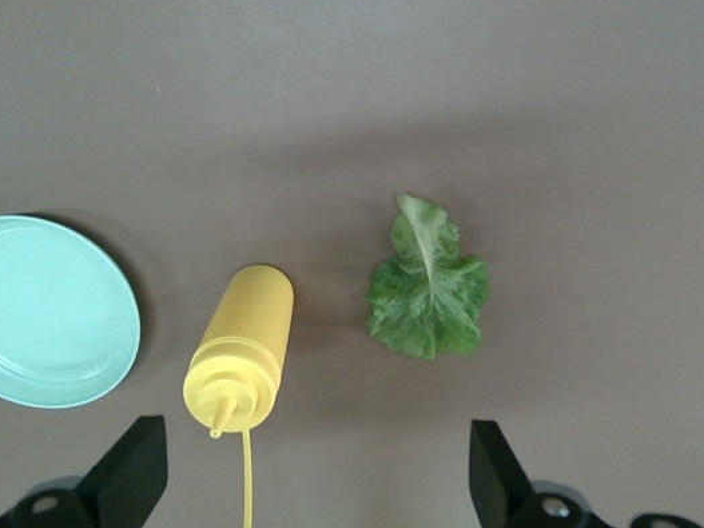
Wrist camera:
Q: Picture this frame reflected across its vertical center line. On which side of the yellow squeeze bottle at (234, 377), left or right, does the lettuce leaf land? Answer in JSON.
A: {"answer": "left"}
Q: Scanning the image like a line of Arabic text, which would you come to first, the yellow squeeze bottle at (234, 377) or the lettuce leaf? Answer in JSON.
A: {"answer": "the lettuce leaf"}
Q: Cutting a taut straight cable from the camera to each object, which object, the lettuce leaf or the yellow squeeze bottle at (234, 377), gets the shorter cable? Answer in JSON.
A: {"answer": "the yellow squeeze bottle"}
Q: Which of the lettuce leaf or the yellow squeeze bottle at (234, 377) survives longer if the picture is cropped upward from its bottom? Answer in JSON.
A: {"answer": "the lettuce leaf"}
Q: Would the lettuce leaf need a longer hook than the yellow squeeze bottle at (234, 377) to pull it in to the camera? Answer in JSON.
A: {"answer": "yes"}
